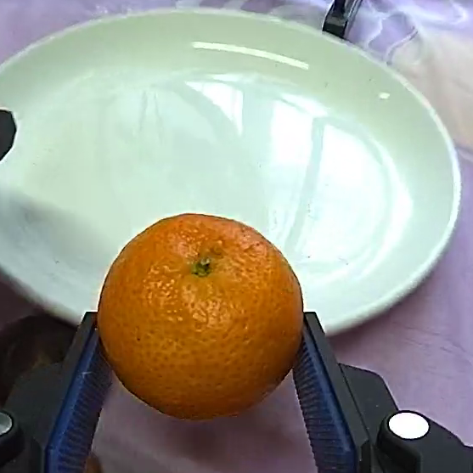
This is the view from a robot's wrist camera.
Give your best guess for how wide the tangerine located at (x=201, y=303) is.
A) 10mm
B) 16mm
C) 26mm
D) 41mm
D

Estimate how far from the lens the plate located at (x=267, y=123) is.
A) 625mm
B) 295mm
C) 430mm
D) 909mm
B

